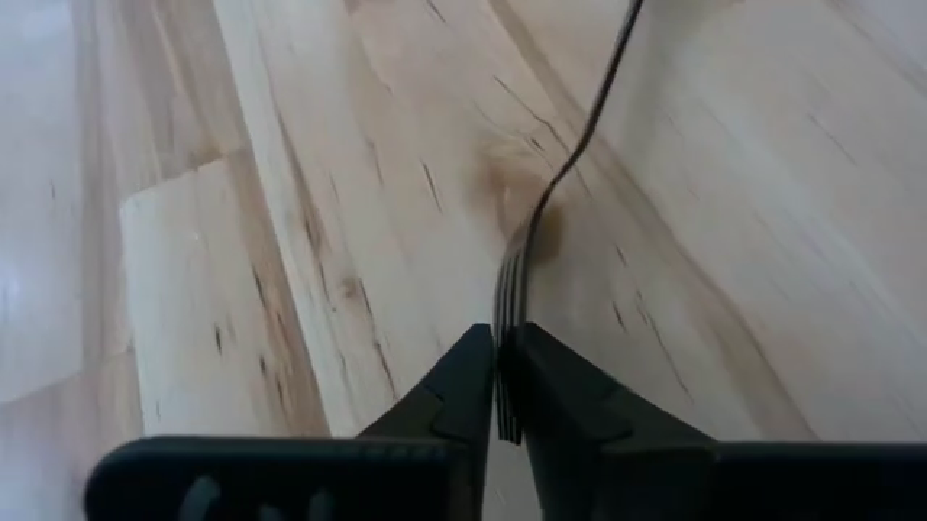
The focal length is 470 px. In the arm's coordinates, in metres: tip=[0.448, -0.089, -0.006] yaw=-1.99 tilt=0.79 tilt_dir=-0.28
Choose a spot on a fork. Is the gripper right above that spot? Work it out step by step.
Fork: at (513, 281)
Spot straight below the gripper: (510, 347)
Error right in the image ~ 0.002 m
Error up in the image ~ 0.016 m
Image right, in the arm's axes = (cos(yaw), sin(yaw)) = (cos(-1.99), sin(-1.99)) = (-0.407, -0.913)
Image up, in the arm's axes = (-sin(yaw), cos(yaw)) = (0.913, -0.407)
Move = error right * image right + error up * image up = 0.002 * (-0.407, -0.913) + 0.016 * (0.913, -0.407) = (0.014, -0.008) m
Goal = tip + move = (0.448, -0.089) + (0.014, -0.008) = (0.462, -0.097) m
Length of the move = sqrt(0.014**2 + (-0.008)**2) = 0.016 m
Lined up (within 0.02 m)? 0.016 < 0.02, so yes
